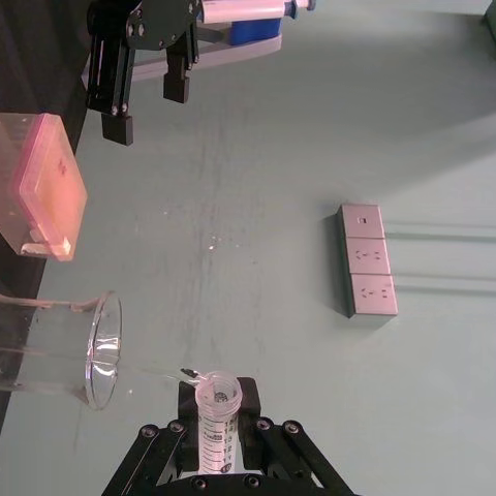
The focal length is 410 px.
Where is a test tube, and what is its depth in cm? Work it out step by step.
Location: (217, 390)
Opposite edges: (198, 422), (237, 422)
Size in the image = 237 - 198 = 39 px
Actual size ≈ 1.4 cm
Distance from the camera = focal length * actual size / size in the image = 410 * 1.4 / 39 = 14.7 cm
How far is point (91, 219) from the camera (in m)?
0.882
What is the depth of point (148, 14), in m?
0.223
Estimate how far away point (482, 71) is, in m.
1.115
